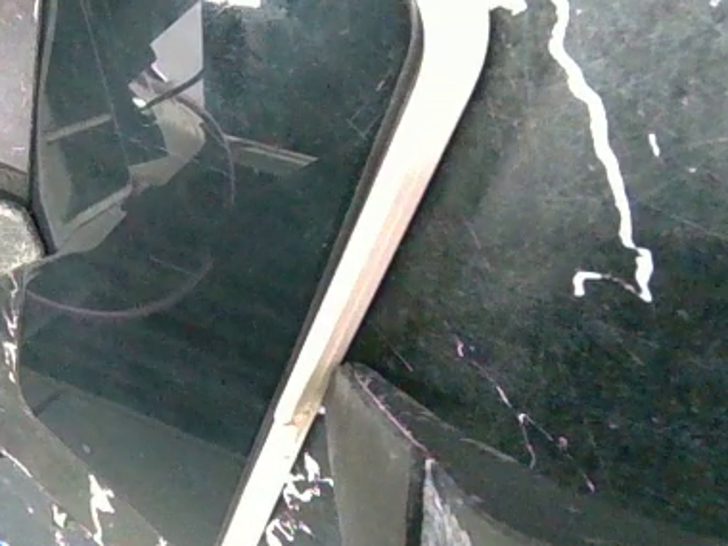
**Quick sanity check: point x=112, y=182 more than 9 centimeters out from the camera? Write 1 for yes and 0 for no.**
1

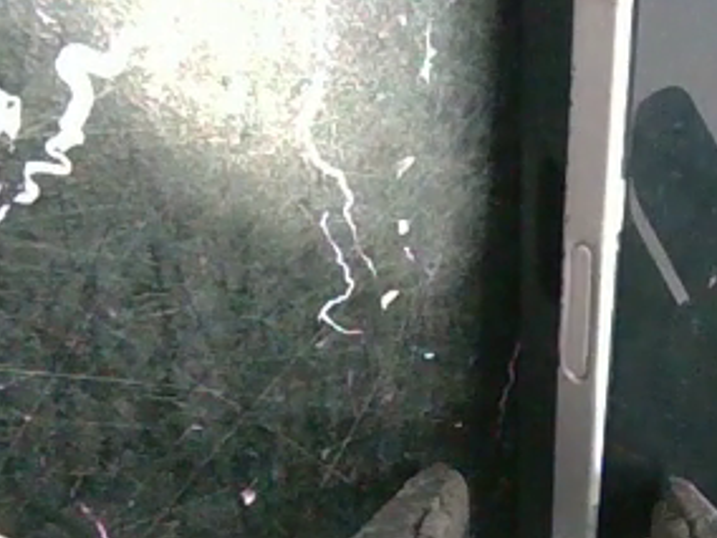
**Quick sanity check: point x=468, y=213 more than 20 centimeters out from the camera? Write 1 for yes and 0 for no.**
0

